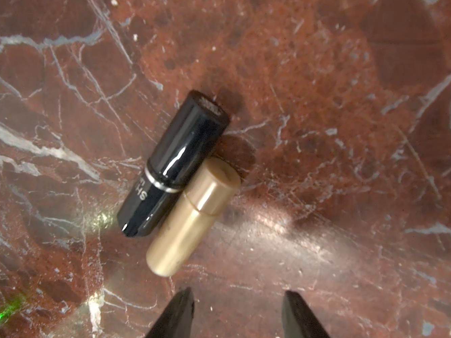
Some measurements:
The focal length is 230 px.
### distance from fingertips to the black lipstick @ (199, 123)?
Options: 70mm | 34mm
70mm

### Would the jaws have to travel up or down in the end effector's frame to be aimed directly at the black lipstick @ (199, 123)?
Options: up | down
up

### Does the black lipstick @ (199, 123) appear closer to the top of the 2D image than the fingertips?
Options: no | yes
yes

